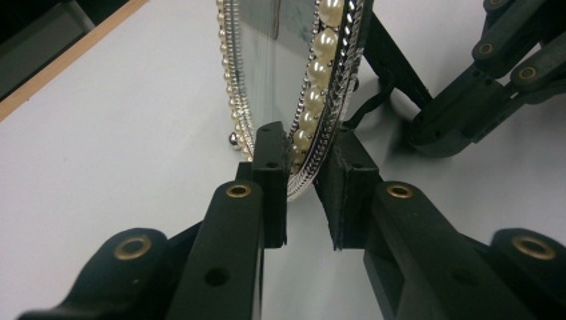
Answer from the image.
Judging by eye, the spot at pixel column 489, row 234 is 5.1 inches from the camera.
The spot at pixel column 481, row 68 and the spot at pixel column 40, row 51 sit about 79.3 inches from each other.
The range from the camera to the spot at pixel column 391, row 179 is 6.1 inches.
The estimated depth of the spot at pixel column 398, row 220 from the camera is 2.6 inches.
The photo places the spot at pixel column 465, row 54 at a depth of 7.8 inches.
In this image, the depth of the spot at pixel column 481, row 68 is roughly 4.8 inches.
